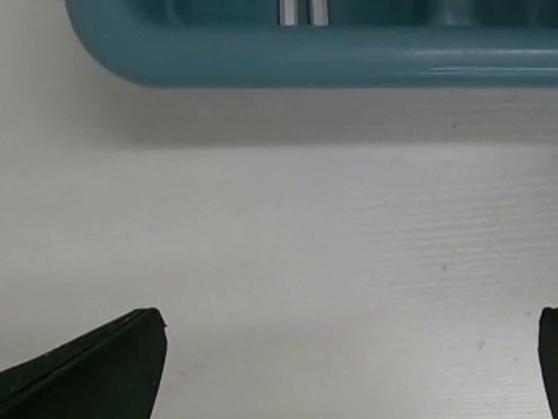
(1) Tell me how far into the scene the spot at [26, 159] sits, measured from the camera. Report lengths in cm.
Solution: 31.6 cm
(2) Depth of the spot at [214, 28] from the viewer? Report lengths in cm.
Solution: 22.1 cm
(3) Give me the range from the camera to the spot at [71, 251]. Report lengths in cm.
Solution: 31.6 cm
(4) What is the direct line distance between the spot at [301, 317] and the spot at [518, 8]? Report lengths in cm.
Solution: 18.0 cm
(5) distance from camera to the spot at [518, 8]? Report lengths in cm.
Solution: 29.0 cm
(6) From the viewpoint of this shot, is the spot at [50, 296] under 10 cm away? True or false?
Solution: false
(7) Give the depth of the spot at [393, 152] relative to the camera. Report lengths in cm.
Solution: 30.4 cm
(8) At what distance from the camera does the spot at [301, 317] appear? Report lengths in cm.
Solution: 31.0 cm
